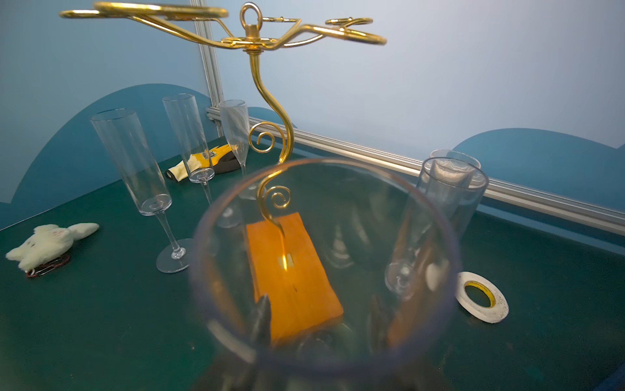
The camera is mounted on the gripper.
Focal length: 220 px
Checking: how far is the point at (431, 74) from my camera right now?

46.6 cm

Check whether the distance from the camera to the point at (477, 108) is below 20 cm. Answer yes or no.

No

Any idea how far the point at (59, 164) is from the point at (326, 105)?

68.3 cm

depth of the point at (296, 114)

69.8 cm

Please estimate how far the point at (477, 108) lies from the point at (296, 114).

46.6 cm

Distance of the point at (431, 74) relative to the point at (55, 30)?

82.3 cm

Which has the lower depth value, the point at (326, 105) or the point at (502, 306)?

The point at (502, 306)

